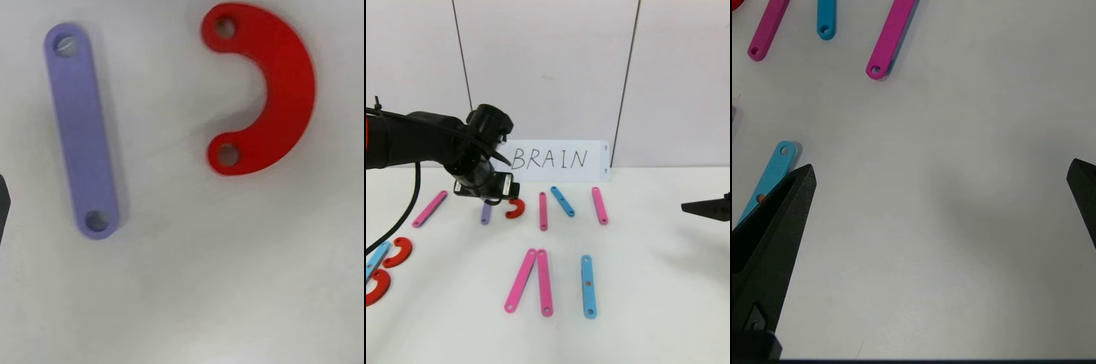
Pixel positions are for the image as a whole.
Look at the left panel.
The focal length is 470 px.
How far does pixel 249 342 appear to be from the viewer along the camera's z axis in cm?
20.3

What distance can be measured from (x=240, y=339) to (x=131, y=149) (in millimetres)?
96

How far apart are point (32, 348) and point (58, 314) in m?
0.020

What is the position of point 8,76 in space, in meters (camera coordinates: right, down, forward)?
(-0.073, -0.044, 0.196)

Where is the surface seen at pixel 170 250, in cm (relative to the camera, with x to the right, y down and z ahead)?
(-0.5, 3.0, 20.0)

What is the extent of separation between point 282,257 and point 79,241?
0.288 ft

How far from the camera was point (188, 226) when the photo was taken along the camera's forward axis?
0.200 metres

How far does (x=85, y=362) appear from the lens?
201 millimetres

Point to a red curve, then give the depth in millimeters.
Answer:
(270, 91), 193 millimeters

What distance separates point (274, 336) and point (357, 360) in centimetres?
3.9

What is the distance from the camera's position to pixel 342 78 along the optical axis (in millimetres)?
199

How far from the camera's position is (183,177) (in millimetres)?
199

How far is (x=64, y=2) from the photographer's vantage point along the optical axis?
19.5 centimetres

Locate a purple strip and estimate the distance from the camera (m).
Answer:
[81,130], 0.190 m

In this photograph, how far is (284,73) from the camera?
19.2cm

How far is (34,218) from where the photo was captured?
198 millimetres
